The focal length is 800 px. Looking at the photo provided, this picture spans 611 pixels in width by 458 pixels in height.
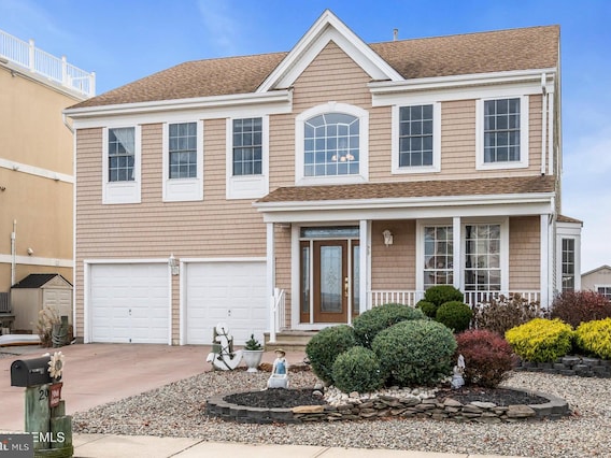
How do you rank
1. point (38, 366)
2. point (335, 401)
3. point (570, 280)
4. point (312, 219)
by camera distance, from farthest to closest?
1. point (570, 280)
2. point (312, 219)
3. point (335, 401)
4. point (38, 366)

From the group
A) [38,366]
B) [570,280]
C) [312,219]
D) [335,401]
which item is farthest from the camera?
[570,280]

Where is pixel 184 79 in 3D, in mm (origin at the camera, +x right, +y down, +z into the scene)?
(-3322, -4120, 22007)

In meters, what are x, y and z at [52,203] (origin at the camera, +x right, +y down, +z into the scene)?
(-8.32, -0.83, 26.32)

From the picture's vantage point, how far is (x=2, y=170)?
2396 centimetres

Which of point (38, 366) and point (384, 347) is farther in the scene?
point (384, 347)

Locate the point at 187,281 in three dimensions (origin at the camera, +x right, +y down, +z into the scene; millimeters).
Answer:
(-2997, 1328, 20398)

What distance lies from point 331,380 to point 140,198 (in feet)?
37.4

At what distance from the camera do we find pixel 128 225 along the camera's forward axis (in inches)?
818

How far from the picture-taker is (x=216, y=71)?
873 inches

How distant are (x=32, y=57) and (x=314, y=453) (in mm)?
21295

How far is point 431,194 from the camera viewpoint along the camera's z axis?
676 inches

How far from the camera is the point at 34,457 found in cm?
777

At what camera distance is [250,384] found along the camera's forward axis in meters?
12.7

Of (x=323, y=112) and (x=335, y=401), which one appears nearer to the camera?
(x=335, y=401)

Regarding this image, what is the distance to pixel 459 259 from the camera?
1724cm

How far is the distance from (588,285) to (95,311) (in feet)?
54.3

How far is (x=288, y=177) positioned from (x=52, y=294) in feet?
30.3

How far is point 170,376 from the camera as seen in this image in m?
14.2

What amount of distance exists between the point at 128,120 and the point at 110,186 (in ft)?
5.83

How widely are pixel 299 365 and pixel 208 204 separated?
22.6 ft

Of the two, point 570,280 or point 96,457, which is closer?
point 96,457

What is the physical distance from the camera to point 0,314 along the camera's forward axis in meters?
23.4
